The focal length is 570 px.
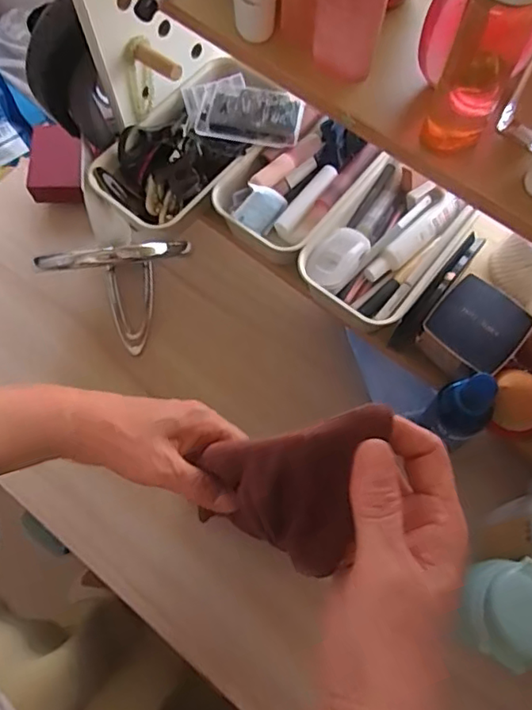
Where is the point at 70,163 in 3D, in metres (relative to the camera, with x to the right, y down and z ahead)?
(-0.215, -0.210, 0.623)

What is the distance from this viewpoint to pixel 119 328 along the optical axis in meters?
0.63

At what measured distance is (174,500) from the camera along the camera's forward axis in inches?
21.19

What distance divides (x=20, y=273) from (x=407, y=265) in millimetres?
418

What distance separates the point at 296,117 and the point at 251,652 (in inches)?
18.65

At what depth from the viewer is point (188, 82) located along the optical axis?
551 millimetres

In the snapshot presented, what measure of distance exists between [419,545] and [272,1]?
0.28m

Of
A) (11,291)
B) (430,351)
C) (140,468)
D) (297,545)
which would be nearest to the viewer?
(297,545)

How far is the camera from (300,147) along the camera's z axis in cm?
52.7

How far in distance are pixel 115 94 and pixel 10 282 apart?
25.2 centimetres

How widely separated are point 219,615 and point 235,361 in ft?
0.81

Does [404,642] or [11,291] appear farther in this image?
[11,291]

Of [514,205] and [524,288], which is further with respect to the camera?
[524,288]

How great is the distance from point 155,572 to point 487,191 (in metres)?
0.43

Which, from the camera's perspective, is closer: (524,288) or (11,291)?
(524,288)

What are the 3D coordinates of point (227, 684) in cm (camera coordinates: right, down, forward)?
(-3.3, 27.7, 49.8)

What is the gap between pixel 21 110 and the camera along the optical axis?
29.79 inches

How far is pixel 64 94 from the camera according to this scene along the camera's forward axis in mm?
498

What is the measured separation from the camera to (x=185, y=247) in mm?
524

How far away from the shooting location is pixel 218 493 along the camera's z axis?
14.47 inches

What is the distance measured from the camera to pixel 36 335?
626 mm

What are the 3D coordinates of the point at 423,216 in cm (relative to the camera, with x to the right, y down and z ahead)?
(14.2, -12.6, 51.2)

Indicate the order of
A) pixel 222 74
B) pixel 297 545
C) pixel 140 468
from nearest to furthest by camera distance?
1. pixel 297 545
2. pixel 140 468
3. pixel 222 74
